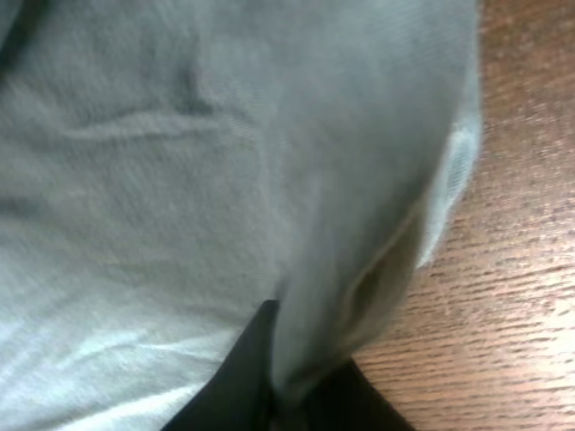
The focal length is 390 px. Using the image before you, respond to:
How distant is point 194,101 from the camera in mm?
85

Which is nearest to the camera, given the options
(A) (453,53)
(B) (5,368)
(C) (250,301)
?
(A) (453,53)

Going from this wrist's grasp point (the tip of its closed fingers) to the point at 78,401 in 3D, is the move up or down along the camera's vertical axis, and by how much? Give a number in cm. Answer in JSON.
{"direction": "down", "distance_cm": 2.6}

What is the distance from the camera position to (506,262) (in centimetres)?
8.7

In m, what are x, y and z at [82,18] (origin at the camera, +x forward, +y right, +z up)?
(0.084, -0.045, 0.043)

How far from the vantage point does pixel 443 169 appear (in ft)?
0.266

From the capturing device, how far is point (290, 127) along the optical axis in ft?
0.275

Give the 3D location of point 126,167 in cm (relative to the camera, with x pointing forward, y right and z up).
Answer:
(9.4, -3.9, 1.2)

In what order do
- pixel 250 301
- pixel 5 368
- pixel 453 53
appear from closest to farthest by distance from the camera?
pixel 453 53 → pixel 250 301 → pixel 5 368

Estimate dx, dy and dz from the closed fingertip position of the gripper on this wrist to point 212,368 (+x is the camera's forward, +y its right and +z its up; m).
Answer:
(0.012, -0.021, -0.008)

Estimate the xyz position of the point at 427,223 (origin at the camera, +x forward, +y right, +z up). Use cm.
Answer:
(8.6, 3.1, -0.2)

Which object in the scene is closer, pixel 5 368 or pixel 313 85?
pixel 313 85

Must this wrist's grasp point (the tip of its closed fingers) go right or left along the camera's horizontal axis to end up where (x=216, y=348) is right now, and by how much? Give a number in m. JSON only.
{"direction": "left", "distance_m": 0.019}

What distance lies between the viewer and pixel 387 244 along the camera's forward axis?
8.7cm

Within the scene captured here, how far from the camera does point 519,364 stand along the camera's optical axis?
0.311 ft

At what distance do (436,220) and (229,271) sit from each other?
0.050 m

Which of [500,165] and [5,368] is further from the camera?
[5,368]

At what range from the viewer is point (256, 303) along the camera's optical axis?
98 millimetres

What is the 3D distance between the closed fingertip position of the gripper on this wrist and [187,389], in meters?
0.038

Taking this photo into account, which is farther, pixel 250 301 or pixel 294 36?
pixel 250 301

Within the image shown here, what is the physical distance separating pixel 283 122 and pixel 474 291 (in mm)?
59

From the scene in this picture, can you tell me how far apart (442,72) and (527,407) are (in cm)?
8.7

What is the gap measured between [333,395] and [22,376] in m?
0.116

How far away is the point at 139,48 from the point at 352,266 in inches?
2.64

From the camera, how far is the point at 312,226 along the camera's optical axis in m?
0.089

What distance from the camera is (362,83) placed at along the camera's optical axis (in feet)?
0.254

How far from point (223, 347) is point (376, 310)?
0.042 metres
